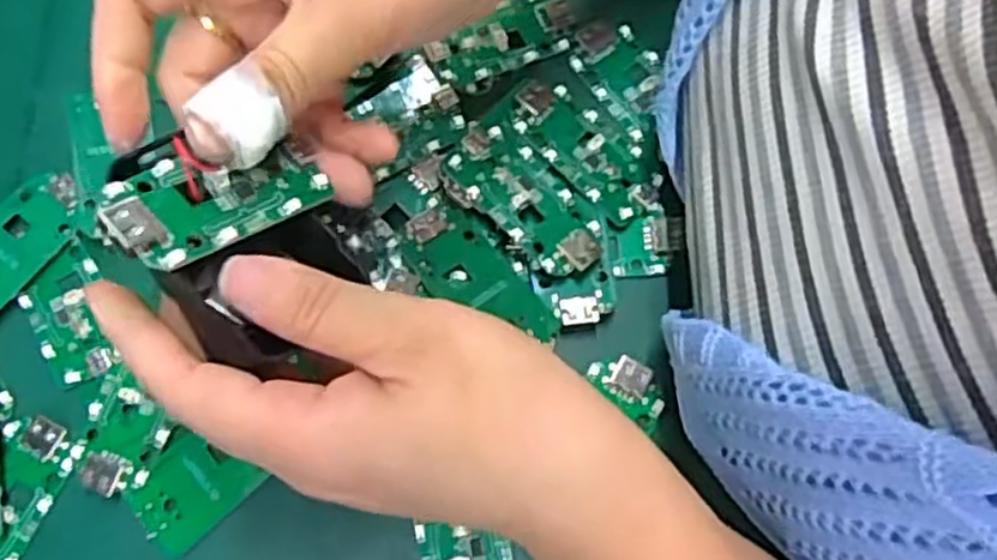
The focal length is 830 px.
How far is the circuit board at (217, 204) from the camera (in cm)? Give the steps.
Edges: (106, 240), (301, 153)
True size ≈ 5.6 cm
Size in the image = √((301 - 106)² + (240 - 153)²) = 214 px
Distance = focal length · true size / size in the image = 830 · 5.6 / 214 = 21.7 cm
